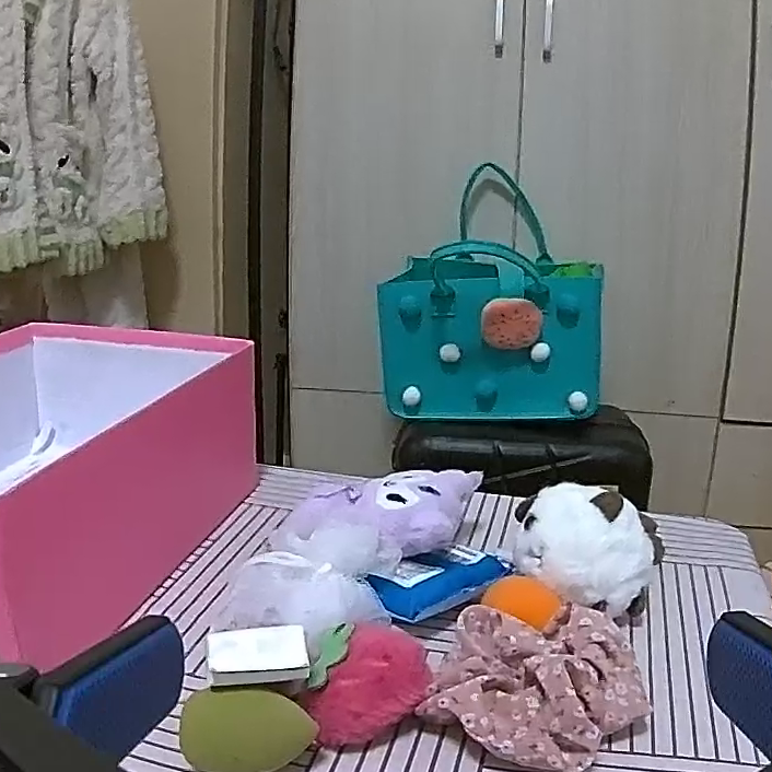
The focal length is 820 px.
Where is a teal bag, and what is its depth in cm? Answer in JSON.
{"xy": [483, 329], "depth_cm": 104.2}
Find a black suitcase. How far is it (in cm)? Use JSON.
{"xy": [519, 457], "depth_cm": 107.0}
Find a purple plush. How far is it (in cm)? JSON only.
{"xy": [416, 512], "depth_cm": 44.7}
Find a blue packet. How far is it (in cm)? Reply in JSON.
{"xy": [422, 586], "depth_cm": 42.2}
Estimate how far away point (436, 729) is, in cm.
35.2
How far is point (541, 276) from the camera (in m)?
1.037
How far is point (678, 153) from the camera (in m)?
1.125
